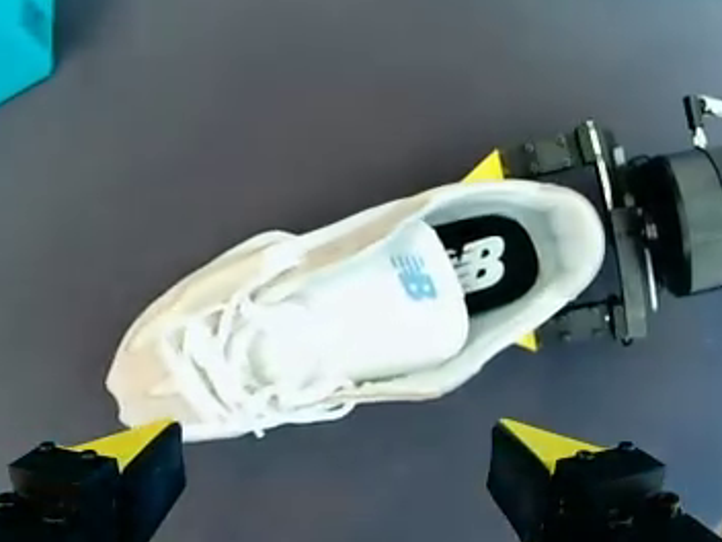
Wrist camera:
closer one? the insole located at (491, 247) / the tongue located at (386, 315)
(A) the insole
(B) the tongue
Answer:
(B)
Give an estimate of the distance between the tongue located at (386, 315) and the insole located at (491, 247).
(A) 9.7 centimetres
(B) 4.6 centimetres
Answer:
(A)
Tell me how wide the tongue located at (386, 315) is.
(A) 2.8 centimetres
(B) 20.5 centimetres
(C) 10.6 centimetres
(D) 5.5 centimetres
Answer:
(D)
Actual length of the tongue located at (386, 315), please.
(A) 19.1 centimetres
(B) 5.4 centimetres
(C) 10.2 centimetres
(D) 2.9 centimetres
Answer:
(C)
